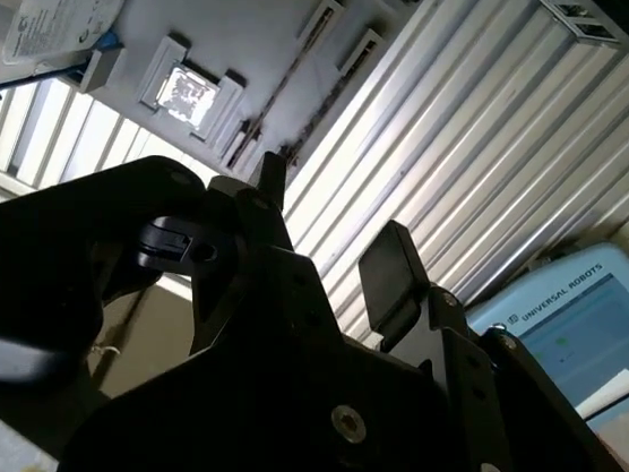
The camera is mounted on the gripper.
What's the depth of the surface at (505, 199) in this frame, in m? A rough figure will do. Just the number.

0.39

Could you work out the distance between the surface at (456, 203) and the surface at (1, 284), in m? A rough figure will do. Just the number.

0.37

In this picture, how far from the camera is the surface at (1, 284), in m? A rough figure will do. Just the number.

0.06

distance from camera to the surface at (342, 36), in m? A rough figure will do. Just the number.

0.32

